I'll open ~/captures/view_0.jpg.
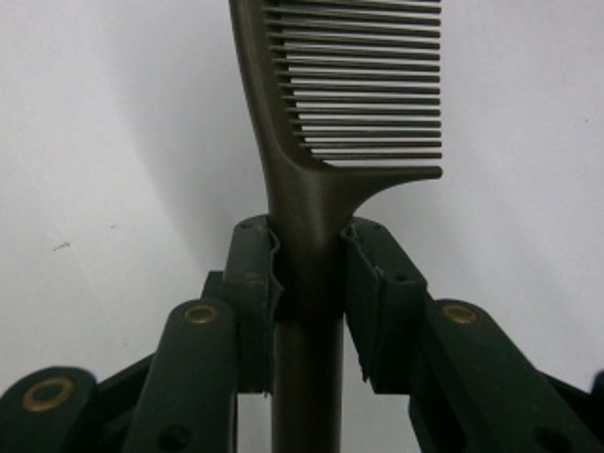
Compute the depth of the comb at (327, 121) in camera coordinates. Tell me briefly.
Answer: Roughly 3.0 inches from the viewpoint.
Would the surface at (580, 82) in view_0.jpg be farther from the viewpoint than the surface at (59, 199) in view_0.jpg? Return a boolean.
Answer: true
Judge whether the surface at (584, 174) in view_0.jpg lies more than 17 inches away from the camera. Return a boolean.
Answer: false
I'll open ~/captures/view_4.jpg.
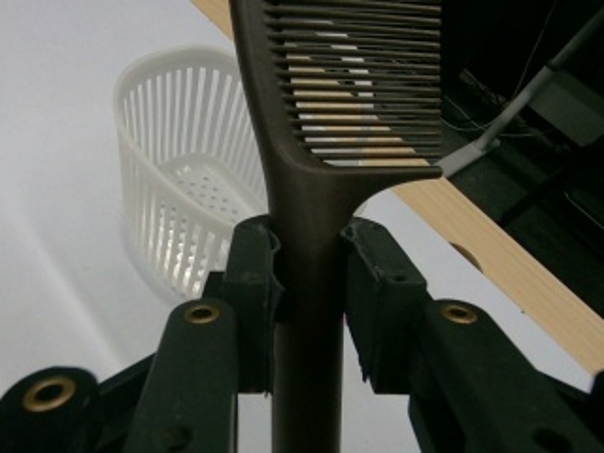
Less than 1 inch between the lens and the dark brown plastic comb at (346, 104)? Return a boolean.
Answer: false
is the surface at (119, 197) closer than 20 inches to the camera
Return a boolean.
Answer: true
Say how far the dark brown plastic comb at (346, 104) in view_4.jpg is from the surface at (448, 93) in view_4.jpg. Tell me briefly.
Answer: Somewhere around 72.8 inches.
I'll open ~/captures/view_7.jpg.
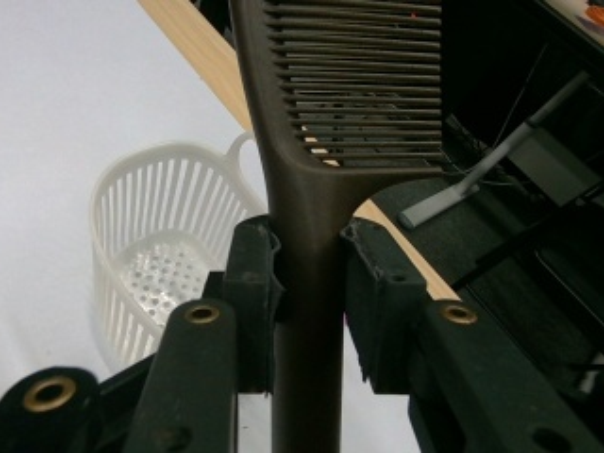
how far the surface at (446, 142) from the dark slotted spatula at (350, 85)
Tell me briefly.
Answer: Looks like 73.1 inches.
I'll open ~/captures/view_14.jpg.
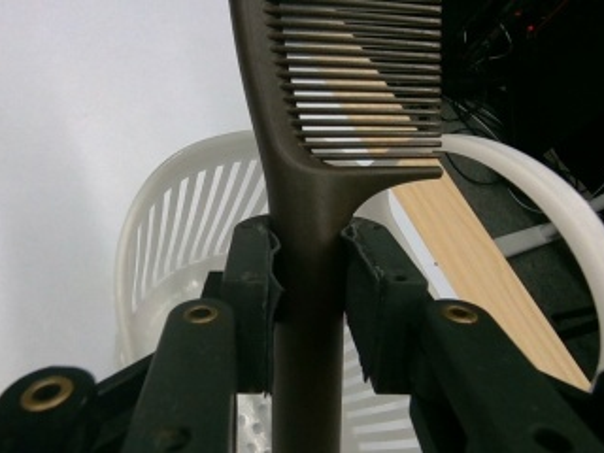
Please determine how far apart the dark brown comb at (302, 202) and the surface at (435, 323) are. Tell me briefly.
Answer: Approximately 1.3 inches.
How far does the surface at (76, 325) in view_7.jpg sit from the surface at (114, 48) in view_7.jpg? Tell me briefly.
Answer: Roughly 11.6 inches.
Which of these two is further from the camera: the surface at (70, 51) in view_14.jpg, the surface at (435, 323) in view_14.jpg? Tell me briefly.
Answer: It would be the surface at (70, 51) in view_14.jpg.
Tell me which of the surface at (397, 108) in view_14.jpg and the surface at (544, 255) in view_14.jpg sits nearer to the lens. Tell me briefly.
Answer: The surface at (397, 108) in view_14.jpg, by the look of it.
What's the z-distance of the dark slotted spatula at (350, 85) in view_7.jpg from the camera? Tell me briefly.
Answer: About 3.1 inches from the camera.
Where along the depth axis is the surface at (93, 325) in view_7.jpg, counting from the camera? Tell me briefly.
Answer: It's about 9.6 inches away.
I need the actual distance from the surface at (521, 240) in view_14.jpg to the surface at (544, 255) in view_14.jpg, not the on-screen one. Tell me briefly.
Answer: I'd say 4.4 inches.
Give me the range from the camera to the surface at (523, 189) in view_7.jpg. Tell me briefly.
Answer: Close to 68.4 inches.
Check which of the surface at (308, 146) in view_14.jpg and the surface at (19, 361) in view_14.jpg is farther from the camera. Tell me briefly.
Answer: The more distant is the surface at (19, 361) in view_14.jpg.
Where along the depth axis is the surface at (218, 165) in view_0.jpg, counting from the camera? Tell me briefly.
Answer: The camera is 6.1 inches from the surface at (218, 165) in view_0.jpg.
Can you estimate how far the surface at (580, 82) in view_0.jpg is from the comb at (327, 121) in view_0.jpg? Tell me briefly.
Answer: 6.4 inches
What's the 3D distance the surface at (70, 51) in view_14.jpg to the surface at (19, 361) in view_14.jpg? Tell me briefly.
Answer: Around 7.3 inches.
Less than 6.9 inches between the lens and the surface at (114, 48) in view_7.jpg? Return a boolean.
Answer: false
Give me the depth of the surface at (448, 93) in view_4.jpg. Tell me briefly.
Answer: Somewhere near 68.8 inches.
